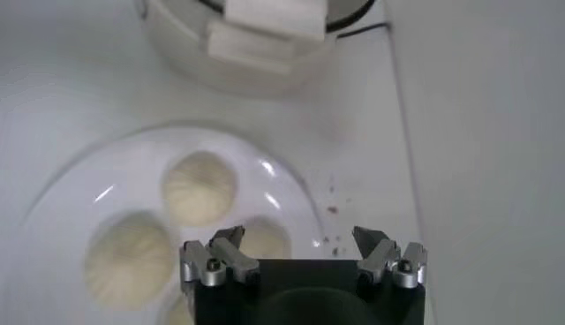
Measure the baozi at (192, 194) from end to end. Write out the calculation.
Real size ≈ 8.6 cm
Edges: (170, 213), (229, 166)
Apparent size = sqrt((229 - 170)^2 + (213 - 166)^2) = 75 px
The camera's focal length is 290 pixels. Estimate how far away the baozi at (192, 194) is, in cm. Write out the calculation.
Depth = focal length * real size / apparent size = 290 * 8.6 / 75 = 33.3 cm
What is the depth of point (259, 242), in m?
0.354
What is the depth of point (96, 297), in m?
0.264
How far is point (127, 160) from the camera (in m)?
0.320
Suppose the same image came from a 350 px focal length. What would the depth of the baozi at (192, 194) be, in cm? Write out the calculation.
Depth = focal length * real size / apparent size = 350 * 8.6 / 75 = 40.1 cm
